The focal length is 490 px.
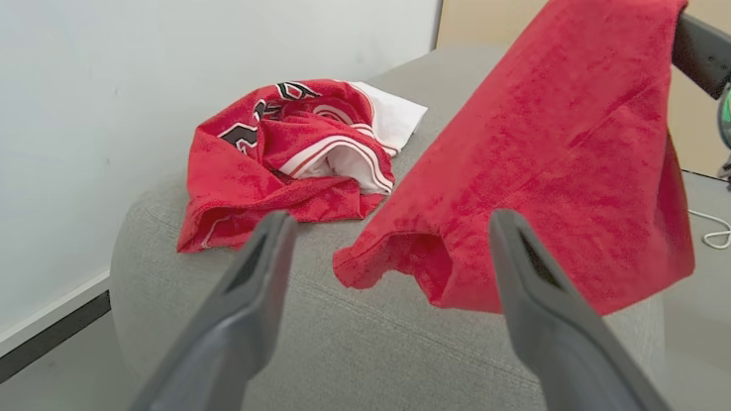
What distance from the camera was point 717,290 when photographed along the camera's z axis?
98.4 centimetres

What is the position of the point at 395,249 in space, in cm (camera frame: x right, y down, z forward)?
(1.8, 2.5, 27.9)

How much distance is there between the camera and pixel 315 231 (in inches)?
18.01

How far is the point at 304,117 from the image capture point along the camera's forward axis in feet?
1.614

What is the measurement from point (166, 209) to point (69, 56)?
0.940 ft

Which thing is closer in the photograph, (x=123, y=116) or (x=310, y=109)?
(x=310, y=109)

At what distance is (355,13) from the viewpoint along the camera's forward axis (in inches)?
45.97

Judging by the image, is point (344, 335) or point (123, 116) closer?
point (344, 335)

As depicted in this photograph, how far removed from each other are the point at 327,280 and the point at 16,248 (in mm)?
475

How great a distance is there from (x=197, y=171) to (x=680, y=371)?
2.718ft

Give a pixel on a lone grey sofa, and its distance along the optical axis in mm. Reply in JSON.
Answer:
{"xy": [388, 364], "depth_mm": 392}

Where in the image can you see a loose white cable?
(718, 239)

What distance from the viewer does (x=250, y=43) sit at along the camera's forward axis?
2.918ft

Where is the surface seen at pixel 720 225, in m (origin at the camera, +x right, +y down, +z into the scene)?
(0.926, 0.053, 1.214)

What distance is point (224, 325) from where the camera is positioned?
0.253 ft

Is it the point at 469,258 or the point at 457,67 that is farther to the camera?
the point at 457,67

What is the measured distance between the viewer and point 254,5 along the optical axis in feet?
2.836

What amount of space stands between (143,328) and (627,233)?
1.586 ft

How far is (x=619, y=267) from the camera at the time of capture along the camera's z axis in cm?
20.8
